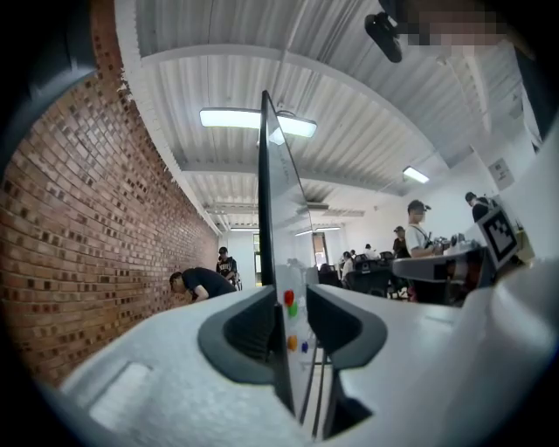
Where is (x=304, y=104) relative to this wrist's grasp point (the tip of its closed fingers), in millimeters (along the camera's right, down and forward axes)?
(234, -1309, 1012)

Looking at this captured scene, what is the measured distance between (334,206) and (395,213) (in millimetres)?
1688

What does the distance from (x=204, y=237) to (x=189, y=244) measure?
93.3 centimetres

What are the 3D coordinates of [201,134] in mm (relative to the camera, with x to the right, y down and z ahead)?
(-987, -1078, 1295)

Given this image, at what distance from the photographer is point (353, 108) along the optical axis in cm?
112.4

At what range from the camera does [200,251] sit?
2.640 meters

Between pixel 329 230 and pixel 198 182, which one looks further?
pixel 329 230

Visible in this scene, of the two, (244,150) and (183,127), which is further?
(244,150)

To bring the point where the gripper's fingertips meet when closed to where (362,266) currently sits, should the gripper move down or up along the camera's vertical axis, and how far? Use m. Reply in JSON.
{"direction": "down", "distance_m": 0.403}

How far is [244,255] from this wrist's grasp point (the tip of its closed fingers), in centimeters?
398.6

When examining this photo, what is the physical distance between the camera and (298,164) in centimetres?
200.6

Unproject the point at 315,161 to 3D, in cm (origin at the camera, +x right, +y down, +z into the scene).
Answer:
(54.2, -95.3, 196.0)

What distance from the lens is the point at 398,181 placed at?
2404 mm

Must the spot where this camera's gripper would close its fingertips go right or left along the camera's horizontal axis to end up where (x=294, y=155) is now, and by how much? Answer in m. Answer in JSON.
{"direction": "right", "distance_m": 0.186}

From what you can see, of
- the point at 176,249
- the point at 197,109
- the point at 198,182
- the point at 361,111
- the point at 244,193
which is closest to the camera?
the point at 197,109

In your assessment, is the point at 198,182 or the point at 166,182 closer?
the point at 166,182

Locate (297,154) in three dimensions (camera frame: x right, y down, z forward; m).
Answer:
(0.232, -0.986, 1.817)

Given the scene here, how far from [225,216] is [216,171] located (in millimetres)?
1908

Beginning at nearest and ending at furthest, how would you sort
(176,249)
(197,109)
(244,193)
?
(197,109) → (176,249) → (244,193)

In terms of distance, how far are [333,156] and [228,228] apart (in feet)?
10.943

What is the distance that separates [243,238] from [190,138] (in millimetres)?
3046

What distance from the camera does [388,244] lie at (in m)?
2.922

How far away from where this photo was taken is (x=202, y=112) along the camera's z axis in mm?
796

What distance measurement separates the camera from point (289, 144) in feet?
5.356

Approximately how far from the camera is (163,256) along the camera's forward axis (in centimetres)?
127.7

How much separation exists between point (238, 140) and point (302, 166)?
105.5cm

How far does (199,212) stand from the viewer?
2.537m
